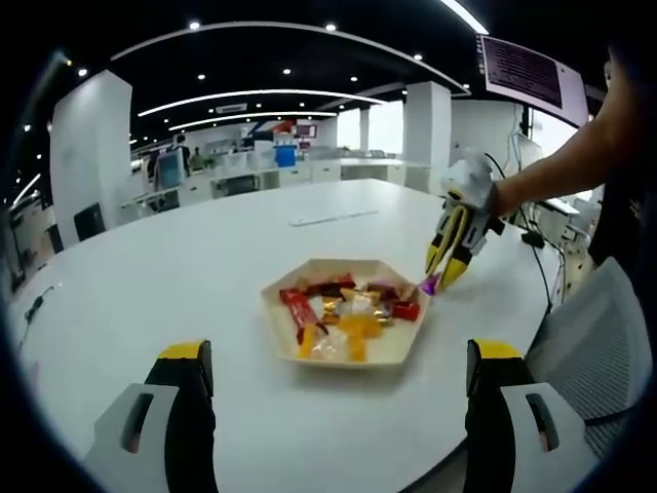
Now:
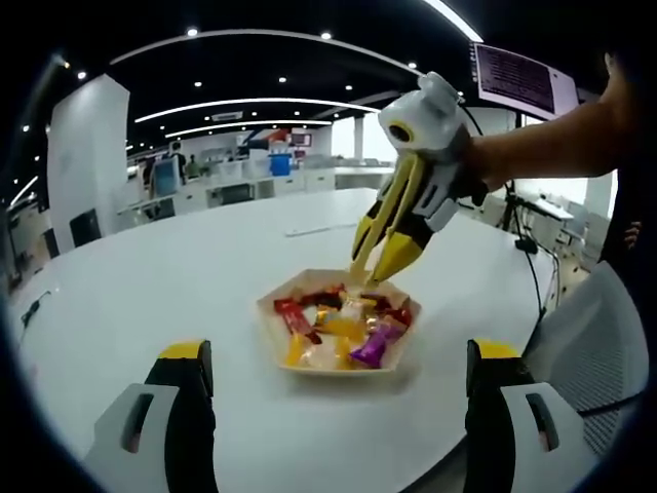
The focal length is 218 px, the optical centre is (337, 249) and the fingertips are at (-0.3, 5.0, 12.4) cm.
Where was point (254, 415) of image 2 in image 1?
[257, 408]
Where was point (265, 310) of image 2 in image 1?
[270, 300]
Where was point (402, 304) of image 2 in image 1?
[411, 295]
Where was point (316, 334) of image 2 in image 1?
[323, 325]
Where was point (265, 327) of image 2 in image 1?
[270, 317]
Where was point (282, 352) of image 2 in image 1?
[288, 344]
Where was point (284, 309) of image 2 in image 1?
[290, 299]
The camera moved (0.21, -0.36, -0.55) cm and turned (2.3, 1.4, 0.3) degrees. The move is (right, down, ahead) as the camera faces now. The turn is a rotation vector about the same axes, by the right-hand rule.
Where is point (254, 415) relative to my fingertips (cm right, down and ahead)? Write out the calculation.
Match in image 1: (257, 408)
Lens distortion: too large to triangulate
Depth ≈ 15.6 cm
Right of the camera ≈ -8.2 cm
Down from the camera ≈ 16.3 cm
From the fingertips = (right, down, depth) - fingertips = (-8.2, 16.3, 15.6) - (-0.3, 5.0, 12.4) = (-7.9, 11.3, 3.2) cm
Would the fingertips close on that exact spot? no
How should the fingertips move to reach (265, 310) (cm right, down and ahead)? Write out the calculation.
Match in image 1: (270, 300)
Lens distortion: small
Without the rotation = (270, 300) rotated by (-2.3, -1.4, -0.3) degrees = (264, 310)
Shift in x = 264 - 265 = -1 px, too small to triangulate
Depth ≈ 28.5 cm
Right of the camera ≈ -10.1 cm
Down from the camera ≈ 8.5 cm
From the fingertips = (right, down, depth) - fingertips = (-10.1, 8.5, 28.5) - (-0.3, 5.0, 12.4) = (-9.8, 3.5, 16.1) cm
Would the fingertips close on that exact spot? no
